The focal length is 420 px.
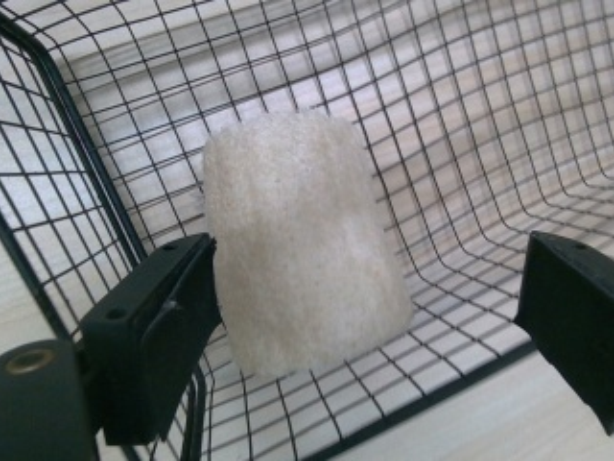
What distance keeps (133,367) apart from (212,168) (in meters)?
0.078

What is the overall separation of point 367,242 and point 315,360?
3.9 centimetres

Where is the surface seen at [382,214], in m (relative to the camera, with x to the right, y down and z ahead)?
(0.036, -0.008, 0.195)

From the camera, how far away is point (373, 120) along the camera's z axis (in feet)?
0.620

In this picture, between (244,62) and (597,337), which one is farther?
(244,62)

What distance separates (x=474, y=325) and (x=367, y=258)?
11.5 cm

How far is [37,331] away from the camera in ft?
0.562

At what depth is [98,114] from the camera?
6.53 inches

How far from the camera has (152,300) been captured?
0.073 m

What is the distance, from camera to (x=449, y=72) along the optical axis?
0.193 m

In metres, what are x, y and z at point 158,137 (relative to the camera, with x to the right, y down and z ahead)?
(-0.060, -0.038, 0.172)

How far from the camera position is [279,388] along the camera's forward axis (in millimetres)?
195

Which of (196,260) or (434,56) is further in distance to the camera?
(434,56)

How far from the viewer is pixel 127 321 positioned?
65mm

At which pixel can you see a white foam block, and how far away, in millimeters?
(300, 239), 124 millimeters

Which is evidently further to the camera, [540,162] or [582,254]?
[540,162]

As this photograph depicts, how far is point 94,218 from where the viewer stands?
0.559 ft

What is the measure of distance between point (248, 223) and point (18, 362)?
2.78 inches

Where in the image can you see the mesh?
(543, 116)
